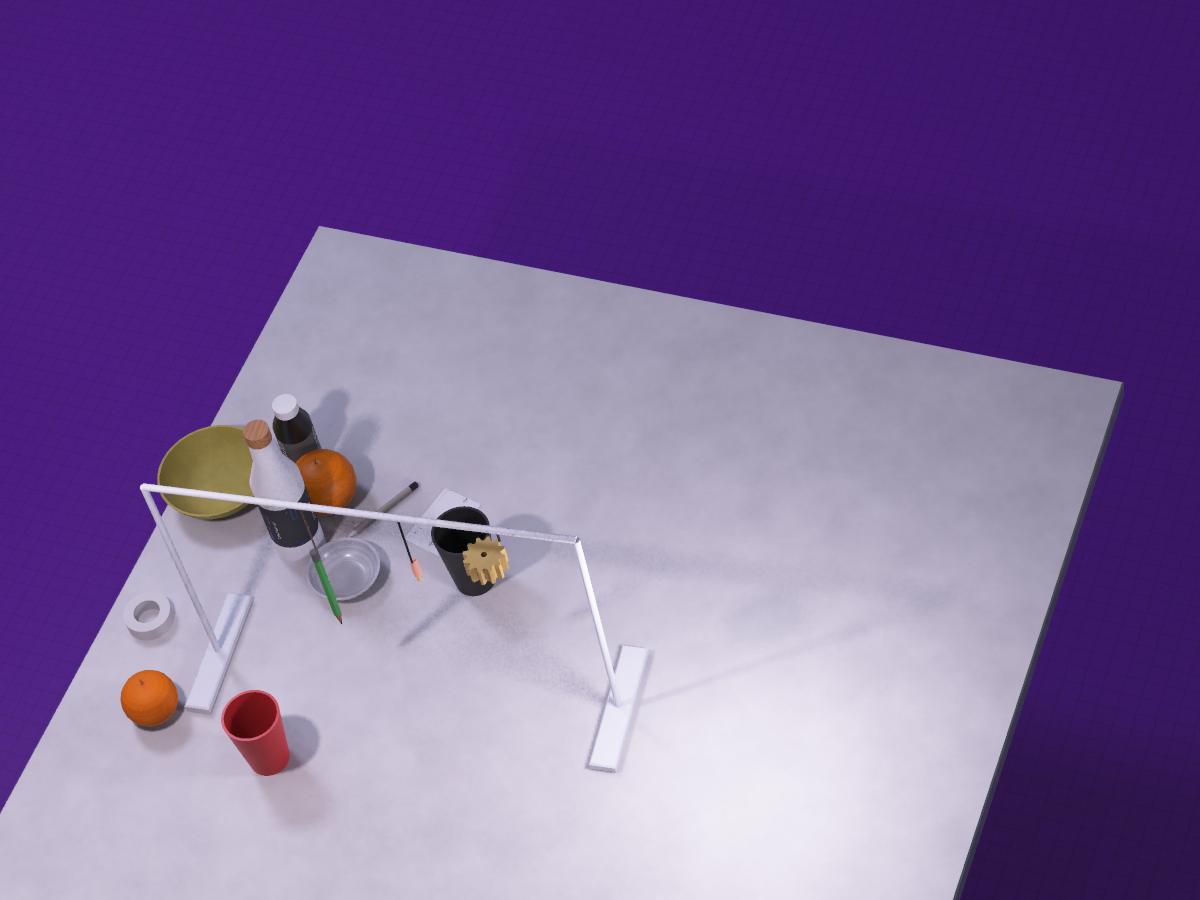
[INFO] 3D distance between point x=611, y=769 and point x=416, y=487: 0.48 meters.
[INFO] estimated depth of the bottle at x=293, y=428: 3.38 meters.
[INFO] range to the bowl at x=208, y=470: 3.48 meters.
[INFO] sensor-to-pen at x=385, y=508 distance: 3.40 meters.
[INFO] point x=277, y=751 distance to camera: 3.17 meters.
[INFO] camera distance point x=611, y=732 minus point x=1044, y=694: -0.84 meters.
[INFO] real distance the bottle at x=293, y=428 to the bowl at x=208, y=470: 0.16 meters.
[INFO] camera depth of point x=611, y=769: 3.14 meters.
